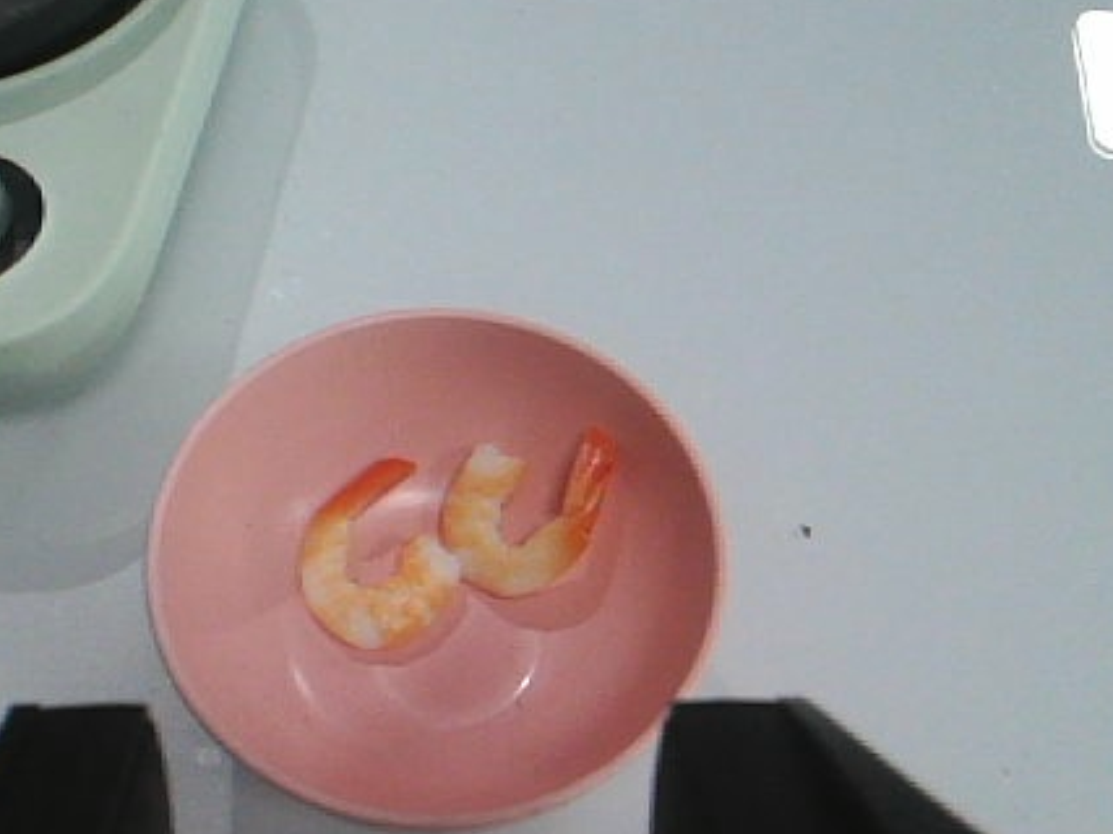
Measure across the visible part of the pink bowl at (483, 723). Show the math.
Physical size ≈ 13.2 cm
Edge pixels: (149, 569), (720, 569)
Size in the image = 720 - 149 = 571 px
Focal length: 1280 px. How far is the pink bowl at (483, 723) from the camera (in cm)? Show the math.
Depth = focal length × physical size / size in the image = 1280 × 13.2 / 571 = 29.6 cm
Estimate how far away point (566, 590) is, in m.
0.338
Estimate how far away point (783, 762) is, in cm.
10.3
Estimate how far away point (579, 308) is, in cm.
40.6
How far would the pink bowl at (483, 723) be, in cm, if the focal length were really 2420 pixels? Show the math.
Depth = focal length × physical size / size in the image = 2420 × 13.2 / 571 = 55.9 cm
